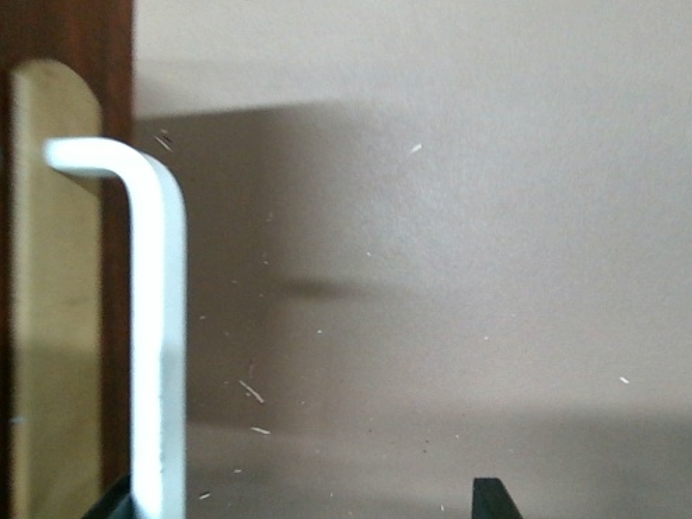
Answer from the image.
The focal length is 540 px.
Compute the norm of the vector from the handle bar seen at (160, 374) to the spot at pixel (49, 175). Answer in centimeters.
Approx. 6.4 cm.
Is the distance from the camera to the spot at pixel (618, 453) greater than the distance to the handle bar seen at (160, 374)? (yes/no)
Yes.
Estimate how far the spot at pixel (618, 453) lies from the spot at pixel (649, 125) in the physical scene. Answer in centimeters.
Approx. 14.8 cm.
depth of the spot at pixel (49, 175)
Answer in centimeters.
Approx. 14.7 cm.
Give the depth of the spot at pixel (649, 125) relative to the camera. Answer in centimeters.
Approx. 24.4 cm.
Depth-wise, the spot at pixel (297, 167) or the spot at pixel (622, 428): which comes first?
The spot at pixel (622, 428).
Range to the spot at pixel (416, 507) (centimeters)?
Approx. 26.1 cm.
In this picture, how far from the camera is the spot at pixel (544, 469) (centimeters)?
Approx. 24.8 cm.
